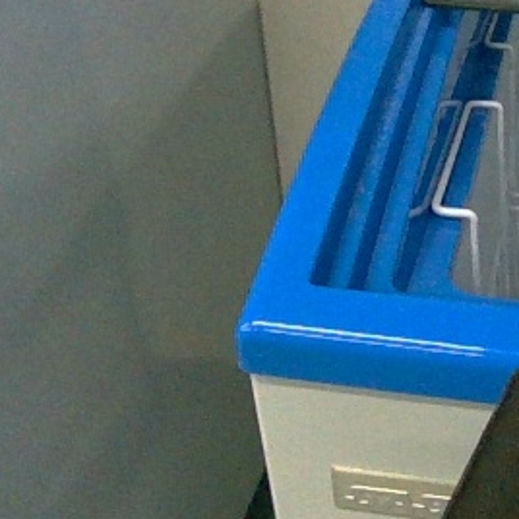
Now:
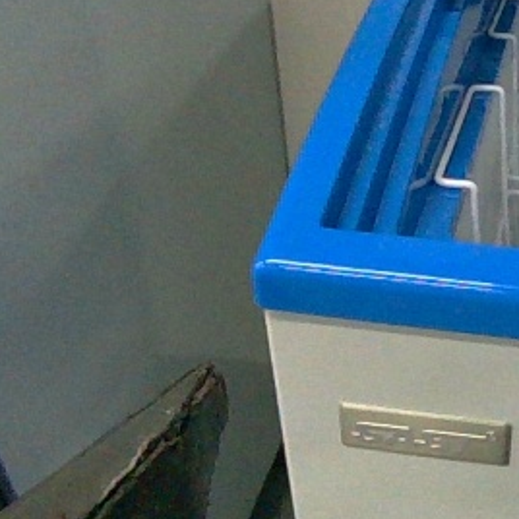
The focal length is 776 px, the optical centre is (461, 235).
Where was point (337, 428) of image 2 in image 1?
[330, 491]
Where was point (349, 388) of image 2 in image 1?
[342, 452]
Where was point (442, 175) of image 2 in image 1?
[440, 203]
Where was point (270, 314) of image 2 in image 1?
[256, 378]
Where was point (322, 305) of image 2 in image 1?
[312, 370]
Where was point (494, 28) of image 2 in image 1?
[491, 36]
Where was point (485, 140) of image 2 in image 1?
[483, 162]
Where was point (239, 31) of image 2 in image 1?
[226, 34]
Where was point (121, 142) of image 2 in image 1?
[102, 158]
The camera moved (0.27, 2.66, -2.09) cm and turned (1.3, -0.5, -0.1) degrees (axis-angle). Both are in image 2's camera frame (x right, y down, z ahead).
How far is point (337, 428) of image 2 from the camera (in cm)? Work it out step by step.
In image 1: (330, 491)
Lens distortion: small
Without the rotation = (330, 491) rotated by (-1.3, 0.5, 0.1) degrees = (335, 510)
Parallax in y = 510 - 428 = 82 px
Pixels from centre = 510 - 235 = 275 px
Depth = (focal length × move down - pixels from centre × move ahead) / parallax = (776 × 2.66 - 275 × (-2.09)) / 82 = (2064.16 - (-574.75)) / 82 = 2638.91 / 82 = 32.2 cm
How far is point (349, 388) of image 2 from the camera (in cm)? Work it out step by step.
In image 1: (342, 452)
Lens distortion: small
Without the rotation = (342, 452) rotated by (-1.3, 0.5, 0.1) degrees = (348, 471)
Parallax in y = 471 - 388 = 83 px
Pixels from centre = 471 - 235 = 236 px
Depth = (focal length × move down - pixels from centre × move ahead) / parallax = (776 × 2.66 - 236 × (-2.09)) / 83 = (2064.16 - (-493.24)) / 83 = 2557.4 / 83 = 30.8 cm
